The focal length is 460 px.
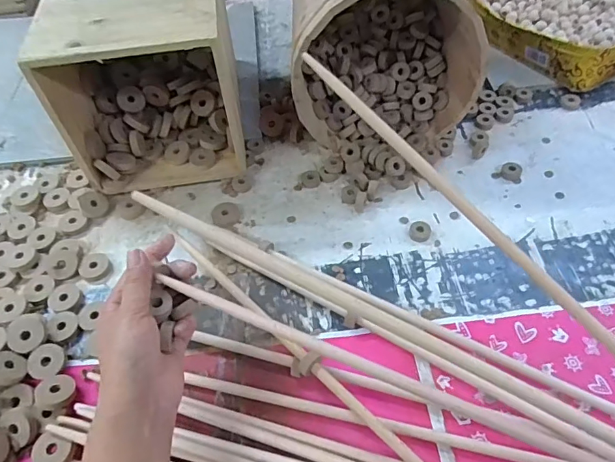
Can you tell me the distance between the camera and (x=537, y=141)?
0.635m

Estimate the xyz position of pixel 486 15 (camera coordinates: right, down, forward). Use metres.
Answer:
(0.279, -0.334, 0.716)

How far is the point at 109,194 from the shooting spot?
600 mm

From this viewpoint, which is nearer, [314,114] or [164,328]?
[164,328]

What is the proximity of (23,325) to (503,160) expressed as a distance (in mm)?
605

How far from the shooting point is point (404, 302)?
0.505 metres

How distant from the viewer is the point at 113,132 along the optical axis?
23.53 inches

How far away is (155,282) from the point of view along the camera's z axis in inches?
15.69

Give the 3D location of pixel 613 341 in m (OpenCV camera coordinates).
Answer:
(0.204, 0.074, 0.307)

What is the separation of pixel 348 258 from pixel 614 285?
28.9 cm

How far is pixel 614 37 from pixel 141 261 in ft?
2.500

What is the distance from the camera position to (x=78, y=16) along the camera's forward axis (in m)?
0.498

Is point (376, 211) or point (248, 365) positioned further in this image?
point (376, 211)

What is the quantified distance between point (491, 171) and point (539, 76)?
216mm

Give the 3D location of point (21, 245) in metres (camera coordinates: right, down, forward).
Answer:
(-0.347, 0.018, 0.561)

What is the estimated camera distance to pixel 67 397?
0.442 metres

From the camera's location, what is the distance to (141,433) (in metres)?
0.324

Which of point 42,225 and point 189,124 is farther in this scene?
point 189,124

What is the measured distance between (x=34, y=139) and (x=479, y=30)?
622mm

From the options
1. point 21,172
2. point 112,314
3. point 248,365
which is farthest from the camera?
point 21,172

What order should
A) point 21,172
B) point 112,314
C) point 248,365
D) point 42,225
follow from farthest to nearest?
point 21,172 → point 42,225 → point 248,365 → point 112,314

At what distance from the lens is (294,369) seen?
0.444m

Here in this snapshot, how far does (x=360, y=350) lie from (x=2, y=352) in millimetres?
358
